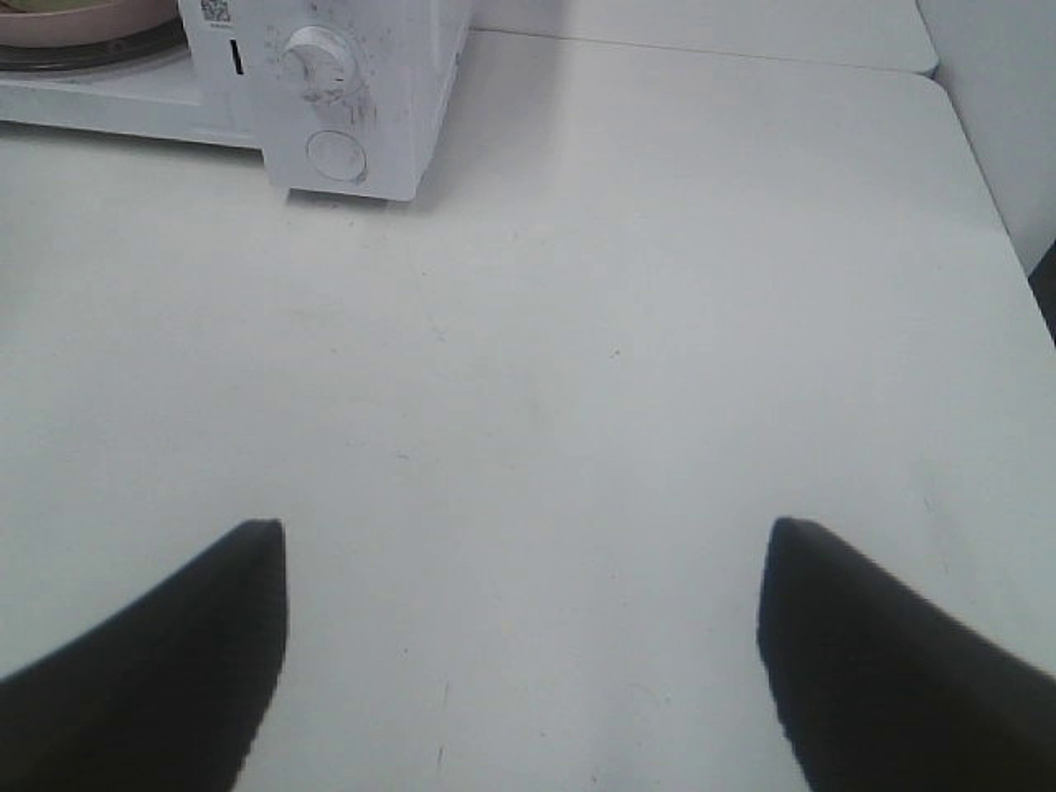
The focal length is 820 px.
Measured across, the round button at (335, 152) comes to 3.5 centimeters.
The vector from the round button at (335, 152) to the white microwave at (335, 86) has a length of 5.9 centimeters.
